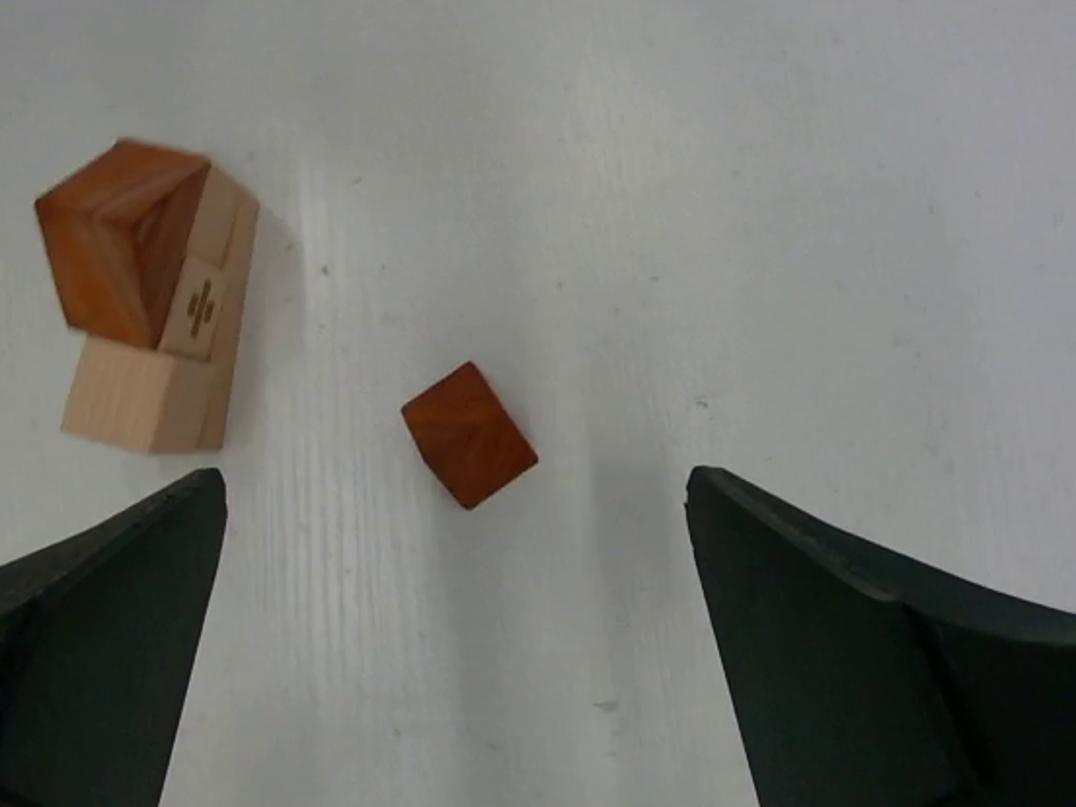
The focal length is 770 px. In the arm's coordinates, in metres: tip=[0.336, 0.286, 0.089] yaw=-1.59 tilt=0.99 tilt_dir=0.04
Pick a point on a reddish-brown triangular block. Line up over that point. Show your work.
Reddish-brown triangular block: pixel (115, 221)
Spot straight below the gripper: (490, 463)
Offset right in the picture ≈ -0.092 m
Offset up in the picture ≈ 0.061 m
Picture right, in the arm's axes = (cos(yaw), sin(yaw)) = (cos(-1.59), sin(-1.59)) = (-0.019, -1.000)
Picture up, in the arm's axes = (-sin(yaw), cos(yaw)) = (1.000, -0.019)
Move = offset right × picture right + offset up × picture up = -0.092 × (-0.019, -1.000) + 0.061 × (1.000, -0.019) = (0.063, 0.091) m
Goal = tip + move = (0.336, 0.286) + (0.063, 0.091) = (0.399, 0.377) m
Length of the move = √(0.063² + 0.091²) = 0.111 m
Already lined up (within 0.02 m)? 0.111 ≥ 0.02, so no
